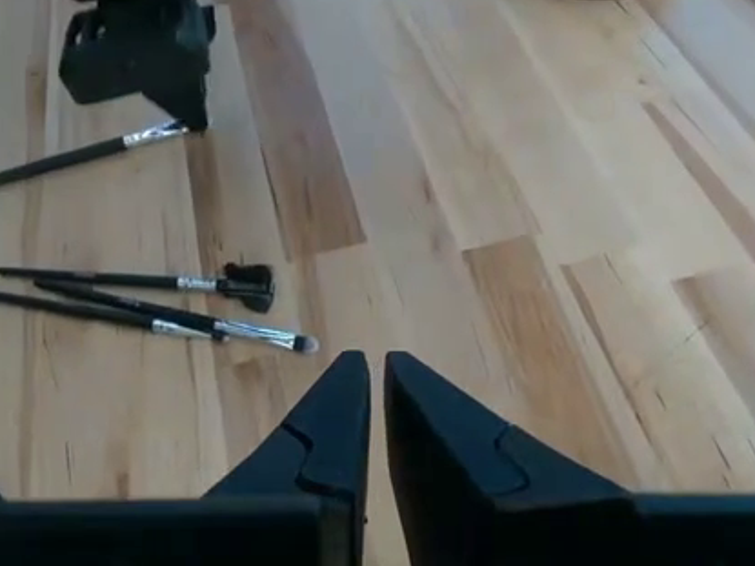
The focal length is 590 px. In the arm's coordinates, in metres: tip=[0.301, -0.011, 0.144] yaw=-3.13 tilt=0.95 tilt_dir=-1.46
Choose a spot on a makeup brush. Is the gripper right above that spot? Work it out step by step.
Makeup brush: at (201, 323)
Where the gripper would land: (402, 531)
Offset right in the picture ≈ -0.093 m
Offset up in the picture ≈ 0.096 m
Picture right, in the arm's axes = (cos(yaw), sin(yaw)) = (cos(-3.13), sin(-3.13)) = (-1.000, -0.012)
Picture up, in the arm's axes = (-sin(yaw), cos(yaw)) = (0.012, -1.000)
Move = offset right × picture right + offset up × picture up = -0.093 × (-1.000, -0.012) + 0.096 × (0.012, -1.000) = (0.094, -0.095) m
Target = tip + move = (0.301, -0.011) + (0.094, -0.095) = (0.395, -0.106) m
Distance to move = √(0.094² + (-0.095)²) = 0.134 m
Lined up (within 0.02 m)? 0.134 ≥ 0.02, so no
